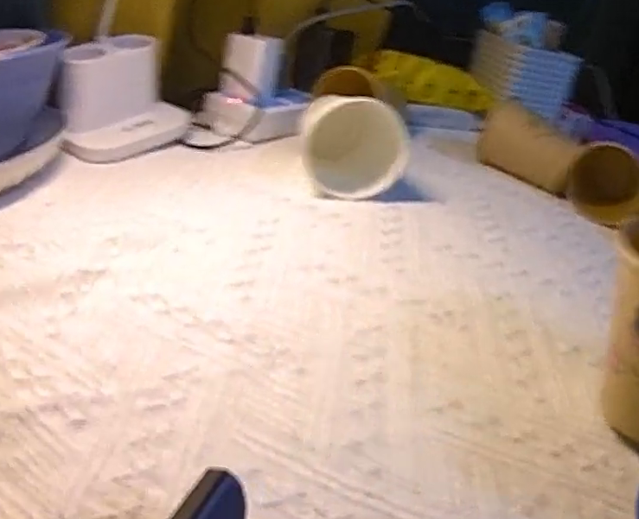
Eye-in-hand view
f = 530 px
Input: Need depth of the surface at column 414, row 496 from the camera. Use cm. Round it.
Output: 17 centimetres.
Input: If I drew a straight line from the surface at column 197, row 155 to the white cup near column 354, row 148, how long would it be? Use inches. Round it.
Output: 5 inches.
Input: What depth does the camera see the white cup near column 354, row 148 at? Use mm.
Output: 361 millimetres.
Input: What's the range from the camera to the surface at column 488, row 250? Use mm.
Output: 335 millimetres.
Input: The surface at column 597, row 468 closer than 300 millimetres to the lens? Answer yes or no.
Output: Yes.
